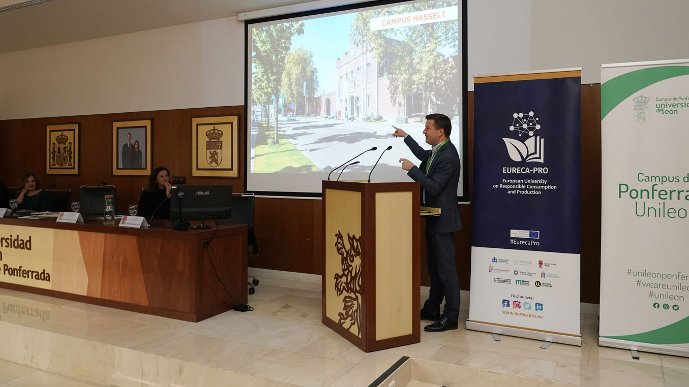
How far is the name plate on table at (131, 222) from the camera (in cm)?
429.3
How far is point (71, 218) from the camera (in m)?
4.65
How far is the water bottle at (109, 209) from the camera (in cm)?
465.6
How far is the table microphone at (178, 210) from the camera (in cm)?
413.7
